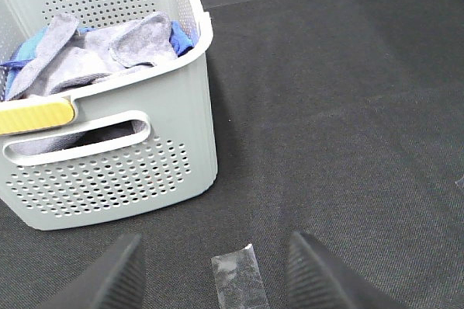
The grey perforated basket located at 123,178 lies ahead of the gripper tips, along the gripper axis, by 24.5 centimeters.
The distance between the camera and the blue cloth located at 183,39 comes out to 52.1 centimeters.
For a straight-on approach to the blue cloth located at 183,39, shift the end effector 3.5 centimeters left and 4.1 centimeters up.
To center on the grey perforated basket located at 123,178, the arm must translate left.
